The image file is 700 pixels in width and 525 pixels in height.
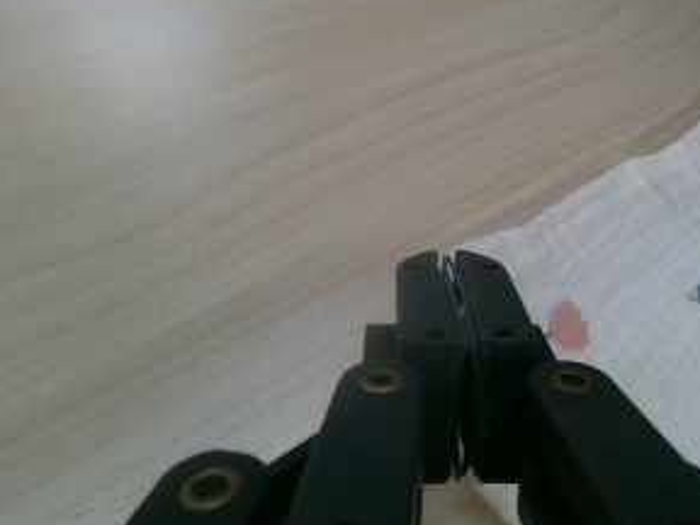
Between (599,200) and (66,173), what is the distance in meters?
0.17

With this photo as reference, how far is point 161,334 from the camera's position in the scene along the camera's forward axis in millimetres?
133

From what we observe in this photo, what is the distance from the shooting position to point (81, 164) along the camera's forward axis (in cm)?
15.6

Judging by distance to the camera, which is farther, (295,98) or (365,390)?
(295,98)

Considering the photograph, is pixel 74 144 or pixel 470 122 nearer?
pixel 74 144

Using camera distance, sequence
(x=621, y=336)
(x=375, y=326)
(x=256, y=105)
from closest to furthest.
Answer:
(x=375, y=326) < (x=621, y=336) < (x=256, y=105)

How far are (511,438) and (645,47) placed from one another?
249mm

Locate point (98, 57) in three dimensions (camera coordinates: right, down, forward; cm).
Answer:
(-8.1, -6.7, 17.9)

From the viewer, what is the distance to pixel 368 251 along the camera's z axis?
15.6 centimetres

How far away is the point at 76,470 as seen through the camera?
11.5cm

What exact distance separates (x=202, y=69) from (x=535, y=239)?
12.6 cm

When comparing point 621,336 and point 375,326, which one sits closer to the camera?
point 375,326

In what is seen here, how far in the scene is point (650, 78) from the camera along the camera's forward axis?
23.4cm

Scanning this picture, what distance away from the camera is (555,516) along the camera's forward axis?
0.06 m

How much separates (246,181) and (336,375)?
66 mm

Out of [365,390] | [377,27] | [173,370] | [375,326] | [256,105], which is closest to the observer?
[365,390]

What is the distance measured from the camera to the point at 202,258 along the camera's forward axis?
0.480ft

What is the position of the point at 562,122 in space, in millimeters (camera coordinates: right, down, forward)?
(85, -56, 205)

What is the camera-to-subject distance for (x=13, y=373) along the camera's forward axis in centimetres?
12.3

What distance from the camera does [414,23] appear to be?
221 millimetres

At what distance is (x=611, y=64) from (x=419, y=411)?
0.23m

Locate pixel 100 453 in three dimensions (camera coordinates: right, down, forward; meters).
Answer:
(-0.053, 0.041, 0.118)

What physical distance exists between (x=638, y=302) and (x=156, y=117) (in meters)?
0.16
